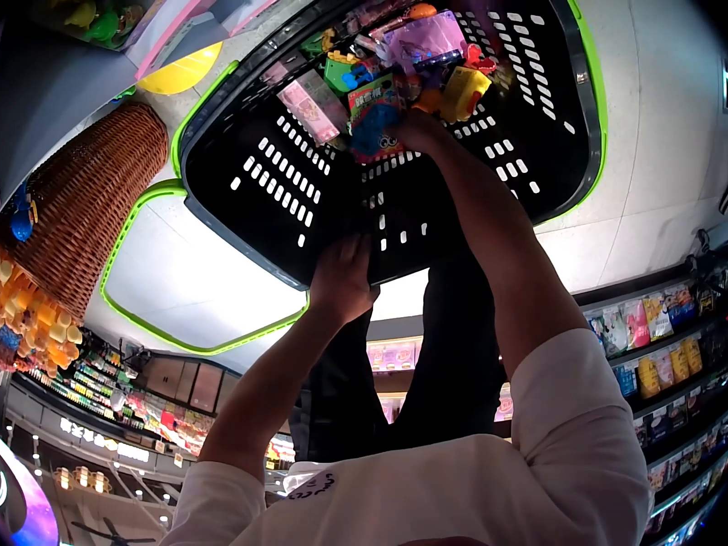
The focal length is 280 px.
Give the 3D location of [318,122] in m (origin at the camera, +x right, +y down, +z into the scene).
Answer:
(-0.082, -0.282, 0.468)

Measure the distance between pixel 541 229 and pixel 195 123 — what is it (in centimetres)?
107.0

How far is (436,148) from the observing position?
0.350 m

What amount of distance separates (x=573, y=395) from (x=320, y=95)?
1.856 ft

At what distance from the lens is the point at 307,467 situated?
39.1cm

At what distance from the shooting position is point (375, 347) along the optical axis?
1407 millimetres

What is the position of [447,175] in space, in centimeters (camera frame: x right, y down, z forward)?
(11.2, -12.8, 34.4)

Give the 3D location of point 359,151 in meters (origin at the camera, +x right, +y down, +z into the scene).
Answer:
(-0.007, -0.239, 0.518)

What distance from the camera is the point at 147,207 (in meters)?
0.875

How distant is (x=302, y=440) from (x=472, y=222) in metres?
0.432

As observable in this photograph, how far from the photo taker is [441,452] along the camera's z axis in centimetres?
22.6

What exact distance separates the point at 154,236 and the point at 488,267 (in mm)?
1342

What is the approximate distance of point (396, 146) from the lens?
0.457m

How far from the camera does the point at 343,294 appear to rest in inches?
15.72

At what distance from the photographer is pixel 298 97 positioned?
425mm

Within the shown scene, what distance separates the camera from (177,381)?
8.561ft
